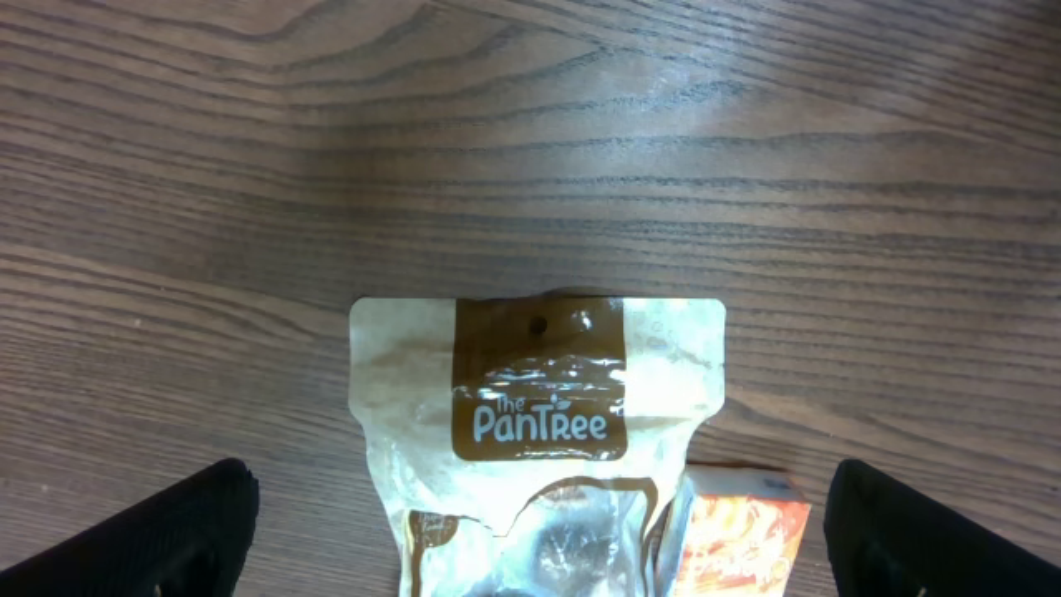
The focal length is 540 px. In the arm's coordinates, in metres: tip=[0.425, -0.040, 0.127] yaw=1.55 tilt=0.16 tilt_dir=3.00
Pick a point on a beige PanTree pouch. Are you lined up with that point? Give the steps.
Beige PanTree pouch: pixel (532, 400)
Where the gripper would land: (524, 289)
Error right in the image ≈ 0.004 m
Error up in the image ≈ -0.040 m
Image right, in the arm's axes = (cos(yaw), sin(yaw)) = (cos(1.55), sin(1.55)) = (0.021, 1.000)
Image up, in the arm's axes = (-sin(yaw), cos(yaw)) = (-1.000, 0.021)
Move = error right · image right + error up · image up = 0.004 · (0.021, 1.000) + (-0.040) · (-1.000, 0.021) = (0.040, 0.003) m
New position = tip + move = (0.425, -0.040) + (0.040, 0.003) = (0.465, -0.037) m
Distance to move = √(0.040² + 0.003²) = 0.040 m
Lined up (within 0.02 m)? 0.040 ≥ 0.02, so no
